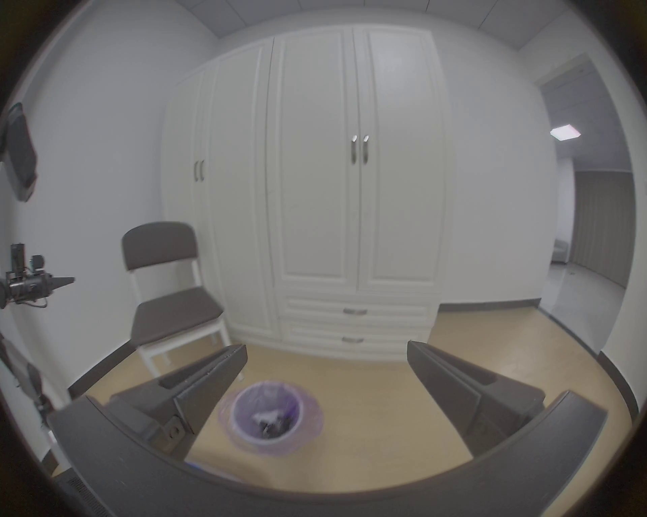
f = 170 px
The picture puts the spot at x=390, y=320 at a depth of 77.5 centimeters.
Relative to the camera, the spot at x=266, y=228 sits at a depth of 76.2 centimeters.
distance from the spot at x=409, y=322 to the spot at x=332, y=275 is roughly 44.0 centimeters
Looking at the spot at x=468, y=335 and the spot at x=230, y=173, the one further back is the spot at x=468, y=335.
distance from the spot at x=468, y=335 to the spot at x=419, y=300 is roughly 72.2 centimeters
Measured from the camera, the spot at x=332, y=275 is 77.1 centimeters away.
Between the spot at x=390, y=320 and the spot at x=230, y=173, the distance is 102.7 centimeters.
